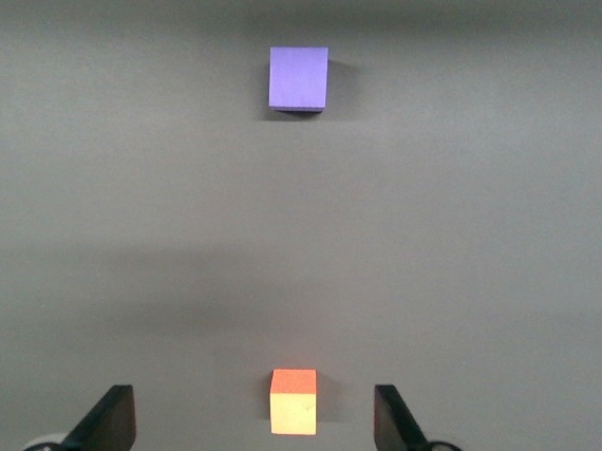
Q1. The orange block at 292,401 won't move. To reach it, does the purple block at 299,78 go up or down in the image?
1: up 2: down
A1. 2

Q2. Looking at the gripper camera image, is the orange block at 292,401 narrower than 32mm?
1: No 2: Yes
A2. 1

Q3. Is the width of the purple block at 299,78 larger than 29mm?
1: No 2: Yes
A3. 2

